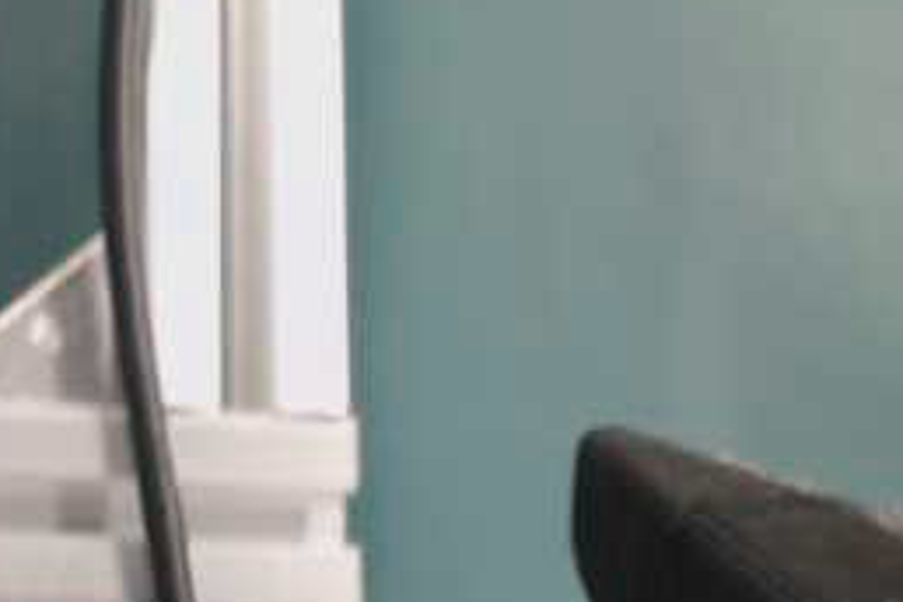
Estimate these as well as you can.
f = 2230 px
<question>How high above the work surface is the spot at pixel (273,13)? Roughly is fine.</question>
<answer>Around 0.03m.</answer>
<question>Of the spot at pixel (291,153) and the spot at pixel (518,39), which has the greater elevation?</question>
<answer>The spot at pixel (291,153).</answer>
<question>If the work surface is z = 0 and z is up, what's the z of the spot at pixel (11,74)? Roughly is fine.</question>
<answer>Around 0.00m.</answer>
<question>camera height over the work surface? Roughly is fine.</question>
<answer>Around 0.31m.</answer>
